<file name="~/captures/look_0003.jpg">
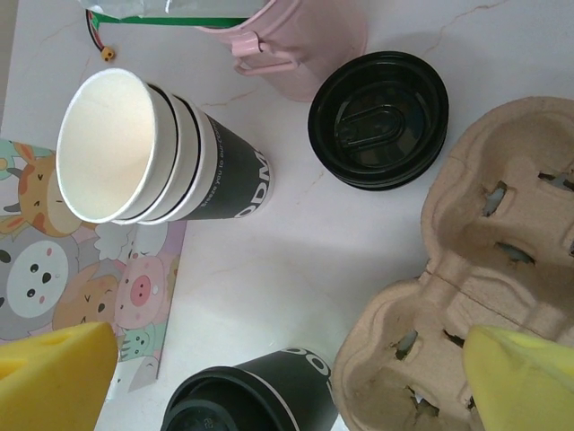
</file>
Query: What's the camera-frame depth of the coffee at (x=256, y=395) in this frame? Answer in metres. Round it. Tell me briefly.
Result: About 0.18 meters.
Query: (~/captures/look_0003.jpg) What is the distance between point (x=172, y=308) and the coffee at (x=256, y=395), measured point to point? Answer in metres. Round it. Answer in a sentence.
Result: They're about 0.20 meters apart.
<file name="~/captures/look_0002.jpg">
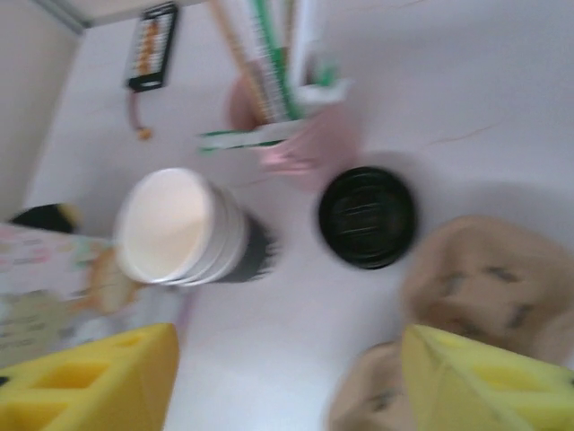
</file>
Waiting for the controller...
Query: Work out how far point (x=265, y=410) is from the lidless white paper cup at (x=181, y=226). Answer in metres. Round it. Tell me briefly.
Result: About 0.20 meters.
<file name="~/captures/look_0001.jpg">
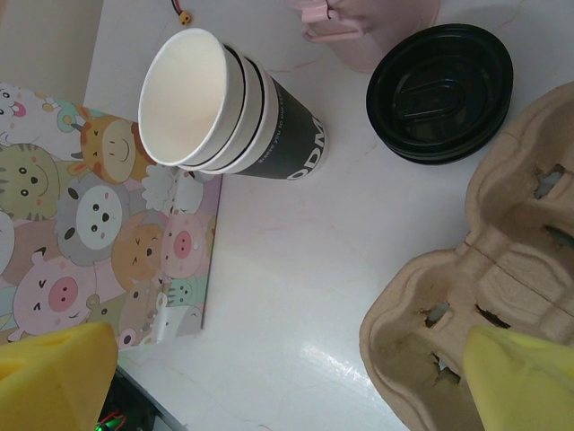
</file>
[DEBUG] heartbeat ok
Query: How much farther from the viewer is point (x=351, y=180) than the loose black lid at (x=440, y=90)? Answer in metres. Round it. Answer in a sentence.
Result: It's 0.06 meters farther away.
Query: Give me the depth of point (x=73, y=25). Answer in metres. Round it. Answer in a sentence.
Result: The camera is 0.62 meters from point (x=73, y=25).
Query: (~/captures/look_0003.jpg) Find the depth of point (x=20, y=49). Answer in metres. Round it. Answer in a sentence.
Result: It's about 0.54 meters away.
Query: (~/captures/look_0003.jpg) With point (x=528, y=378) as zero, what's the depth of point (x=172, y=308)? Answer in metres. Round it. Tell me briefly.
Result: 0.28 meters, approximately.
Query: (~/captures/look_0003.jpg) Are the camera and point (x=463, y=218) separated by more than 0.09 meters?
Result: Yes
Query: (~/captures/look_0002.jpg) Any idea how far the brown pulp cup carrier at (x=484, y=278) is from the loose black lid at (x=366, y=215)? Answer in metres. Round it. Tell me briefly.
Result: Estimated: 0.11 meters.
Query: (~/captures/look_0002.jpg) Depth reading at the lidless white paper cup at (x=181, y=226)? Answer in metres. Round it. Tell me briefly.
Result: About 0.28 meters.
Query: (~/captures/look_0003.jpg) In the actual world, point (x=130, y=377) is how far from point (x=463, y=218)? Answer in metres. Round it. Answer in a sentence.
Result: They're about 0.31 meters apart.
